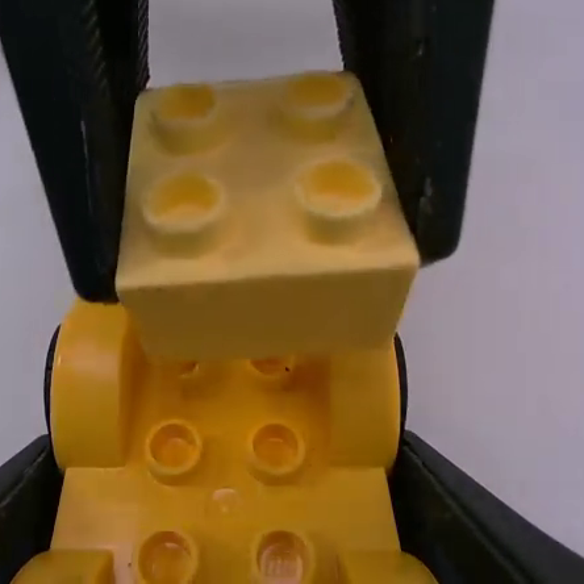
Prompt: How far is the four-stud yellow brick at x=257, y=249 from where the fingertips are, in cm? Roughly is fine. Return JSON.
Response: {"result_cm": 5}

